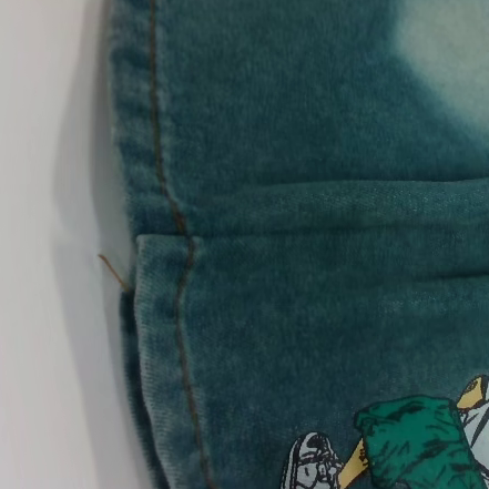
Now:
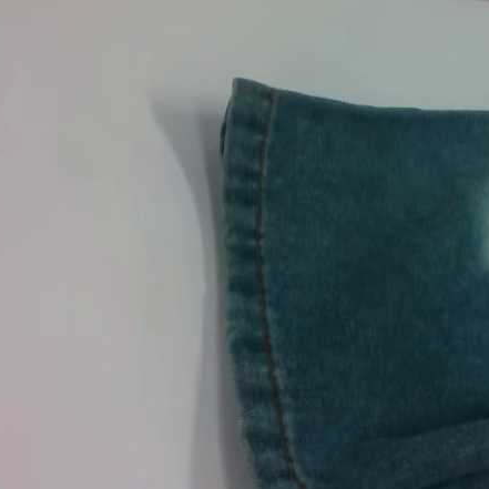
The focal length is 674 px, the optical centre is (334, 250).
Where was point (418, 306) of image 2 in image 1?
[319, 69]
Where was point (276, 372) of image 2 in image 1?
[159, 92]
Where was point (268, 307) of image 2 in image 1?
[158, 28]
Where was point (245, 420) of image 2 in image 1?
[119, 130]
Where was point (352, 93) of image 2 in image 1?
out of view
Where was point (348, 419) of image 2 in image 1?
[230, 158]
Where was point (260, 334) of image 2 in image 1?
[145, 51]
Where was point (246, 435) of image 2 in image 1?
[119, 144]
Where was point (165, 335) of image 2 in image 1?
[37, 25]
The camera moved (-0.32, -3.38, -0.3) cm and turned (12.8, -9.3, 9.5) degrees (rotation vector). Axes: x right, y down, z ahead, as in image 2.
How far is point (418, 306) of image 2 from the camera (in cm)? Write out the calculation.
Match in image 1: (319, 69)
Lens distortion: small
With the camera's turn undone = (319, 69) rotated by (-12.8, 9.3, -9.5) degrees = (411, 219)
Parallax in y = 219 − 306 = -87 px
Pixels from centre = 219 − 250 = -31 px
Depth = (focal length × move down − pixels from centre × move ahead) / parallax = (674 × (-3.38) − (-31) × (-0.3)) / (-87) = (-2278.12 − 9.3) / (-87) = -2287.42 / (-87) = 26.3 cm
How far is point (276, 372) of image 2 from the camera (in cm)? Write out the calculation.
Match in image 1: (159, 92)
Lens distortion: small
With the camera's turn undone = (159, 92) rotated by (-12.8, 9.3, -9.5) degrees = (264, 268)
Parallax in y = 268 − 372 = -104 px
Pixels from centre = 268 − 250 = 18 px
Depth = (focal length × move down − pixels from centre × move ahead) / parallax = (674 × (-3.38) − 18 × (-0.3)) / (-104) = (-2278.12 − (-5.4)) / (-104) = -2272.72 / (-104) = 21.9 cm
